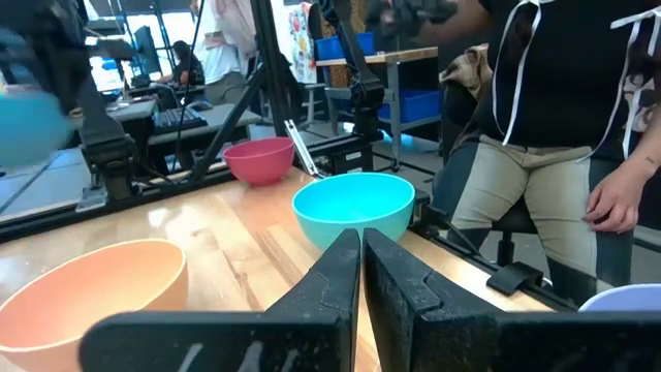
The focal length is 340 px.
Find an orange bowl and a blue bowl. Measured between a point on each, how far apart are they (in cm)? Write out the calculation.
Orange bowl: at (129, 277), depth ≈ 35.4 cm
Blue bowl: at (354, 200), depth ≈ 47.3 cm
Offset across the image ≈ 26.0 cm
Depth offset = 47.3 - 35.4 = 11.9 cm
Total distance = √(offset across the image² + depth offset²) = √(26.0² + 11.9²) = 28.6 cm
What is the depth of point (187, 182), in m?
0.71
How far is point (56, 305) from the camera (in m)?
0.31
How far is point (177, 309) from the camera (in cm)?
29.0
